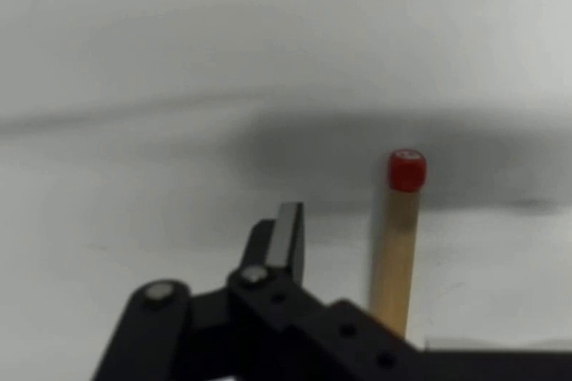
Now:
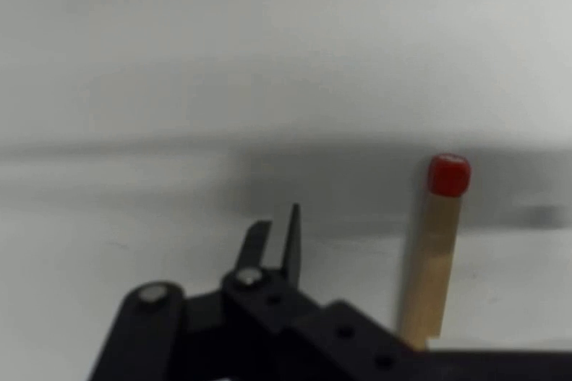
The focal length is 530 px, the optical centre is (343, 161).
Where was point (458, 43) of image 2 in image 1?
[410, 39]
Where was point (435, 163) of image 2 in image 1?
[393, 160]
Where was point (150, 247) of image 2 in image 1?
[122, 247]
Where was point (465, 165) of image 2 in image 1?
[421, 161]
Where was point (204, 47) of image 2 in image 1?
[157, 52]
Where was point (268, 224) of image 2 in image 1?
on the gripper
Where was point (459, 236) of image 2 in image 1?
[420, 229]
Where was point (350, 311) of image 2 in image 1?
on the gripper
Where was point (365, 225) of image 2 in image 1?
[328, 220]
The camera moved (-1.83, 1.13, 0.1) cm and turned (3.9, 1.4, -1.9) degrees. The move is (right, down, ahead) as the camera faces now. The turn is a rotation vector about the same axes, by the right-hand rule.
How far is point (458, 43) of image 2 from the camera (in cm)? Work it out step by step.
Match in image 1: (410, 39)
Lens distortion: small
Corrected for the turn = (410, 39) rotated by (-3.9, -1.4, 1.9) degrees = (399, 79)
Shift in x = 399 - 458 = -59 px
Pixels from centre = 399 - 343 = 56 px
Depth = (focal length · move right - pixels from centre · move ahead) / shift = (530 · (-1.83) - 56 · 0.1) / (-59) = (-969.9 - 5.6) / (-59) = -975.5 / (-59) = 16.5 cm
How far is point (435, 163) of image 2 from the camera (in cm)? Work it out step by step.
Match in image 1: (393, 160)
Lens distortion: small
Corrected for the turn = (393, 160) rotated by (-3.9, -1.4, 1.9) degrees = (379, 198)
Shift in x = 379 - 435 = -56 px
Pixels from centre = 379 - 343 = 36 px
Depth = (focal length · move right - pixels from centre · move ahead) / shift = (530 · (-1.83) - 36 · 0.1) / (-56) = (-969.9 - 3.6) / (-56) = -973.5 / (-56) = 17.4 cm
